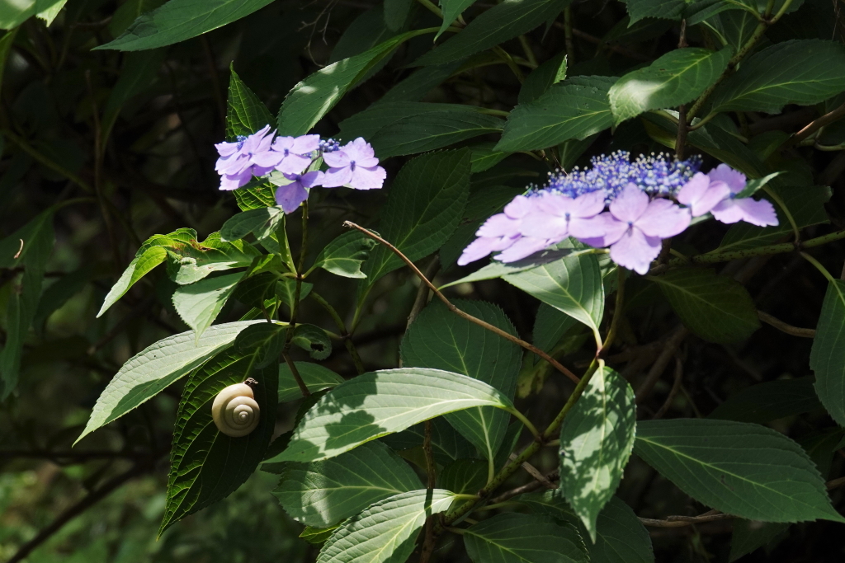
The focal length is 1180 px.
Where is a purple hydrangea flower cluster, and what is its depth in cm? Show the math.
Position in the image: (623, 213)
Edges: (476, 233), (770, 203)
Size in pixels = √((770 - 476)² + (233 - 203)²) = 296 px
Actual size ≈ 12.9 cm
Depth = focal length × actual size / size in pixels = 1180 × 12.9 / 296 = 51.4 cm
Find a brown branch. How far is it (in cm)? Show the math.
Position in the image: (460, 311)
Edges: (345, 221), (576, 382)
Size in pixels = √((576 - 345)² + (382 - 221)²) = 282 px
Actual size ≈ 14.6 cm
Depth = focal length × actual size / size in pixels = 1180 × 14.6 / 282 = 61.1 cm
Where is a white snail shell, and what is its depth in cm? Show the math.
Position in the image: (236, 410)
Edges: (235, 437), (236, 383)
Size in pixels = √((236 - 235)² + (437 - 383)²) = 54 px
Actual size ≈ 3.0 cm
Depth = focal length × actual size / size in pixels = 1180 × 3.0 / 54 = 65.6 cm
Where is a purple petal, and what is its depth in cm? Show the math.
Position in the image: (522, 249)
Edges: (496, 259), (546, 240)
Size in pixels = √((546 - 496)² + (259 - 240)²) = 53 px
Actual size ≈ 2.3 cm
Depth = focal length × actual size / size in pixels = 1180 × 2.3 / 53 = 51.2 cm
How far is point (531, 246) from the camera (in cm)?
51.7
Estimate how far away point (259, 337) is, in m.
0.643
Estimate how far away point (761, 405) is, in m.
0.787
